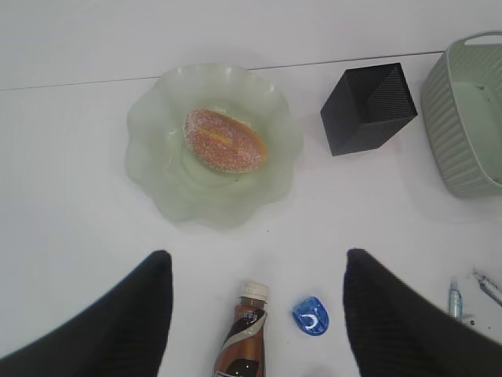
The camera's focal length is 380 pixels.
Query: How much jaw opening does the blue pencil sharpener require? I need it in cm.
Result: 4 centimetres
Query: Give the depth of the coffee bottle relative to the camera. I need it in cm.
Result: 41 centimetres
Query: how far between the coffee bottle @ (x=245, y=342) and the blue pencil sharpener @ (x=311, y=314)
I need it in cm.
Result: 9 centimetres
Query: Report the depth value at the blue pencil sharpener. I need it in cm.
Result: 46 centimetres
